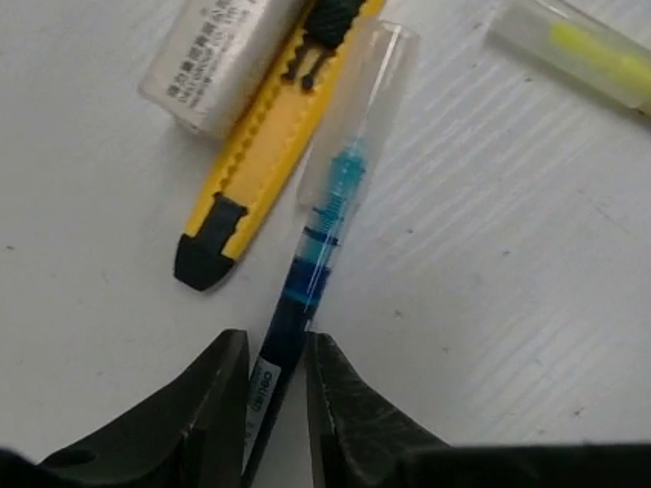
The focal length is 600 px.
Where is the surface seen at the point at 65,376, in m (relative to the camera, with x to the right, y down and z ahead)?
(-0.067, 0.034, 0.150)

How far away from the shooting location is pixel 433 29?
0.144 m

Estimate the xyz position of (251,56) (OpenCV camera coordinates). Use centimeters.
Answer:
(-1.5, -3.6, 11.8)

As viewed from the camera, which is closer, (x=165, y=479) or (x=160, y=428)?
(x=165, y=479)

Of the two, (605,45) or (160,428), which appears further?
(605,45)

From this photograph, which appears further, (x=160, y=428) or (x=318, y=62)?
(x=318, y=62)

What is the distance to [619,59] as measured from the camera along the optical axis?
13.8cm

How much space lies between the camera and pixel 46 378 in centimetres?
15.0

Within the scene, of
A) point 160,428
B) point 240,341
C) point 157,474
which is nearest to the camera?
point 157,474

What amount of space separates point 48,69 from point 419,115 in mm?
90

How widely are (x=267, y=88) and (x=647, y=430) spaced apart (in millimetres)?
128

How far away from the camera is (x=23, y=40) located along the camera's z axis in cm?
14.2

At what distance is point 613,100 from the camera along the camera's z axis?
0.481ft

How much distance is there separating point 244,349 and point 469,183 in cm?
6.7

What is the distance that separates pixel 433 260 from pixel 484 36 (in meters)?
0.054

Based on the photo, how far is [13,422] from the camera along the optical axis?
15.1 cm

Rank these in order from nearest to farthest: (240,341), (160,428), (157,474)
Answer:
1. (157,474)
2. (160,428)
3. (240,341)

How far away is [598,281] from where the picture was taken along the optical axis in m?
0.151

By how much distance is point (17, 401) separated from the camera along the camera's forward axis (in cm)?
15.1

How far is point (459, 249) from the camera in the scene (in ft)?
0.489

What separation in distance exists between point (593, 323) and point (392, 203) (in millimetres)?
59

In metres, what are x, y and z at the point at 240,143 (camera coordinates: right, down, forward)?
(-0.020, -0.023, 0.139)
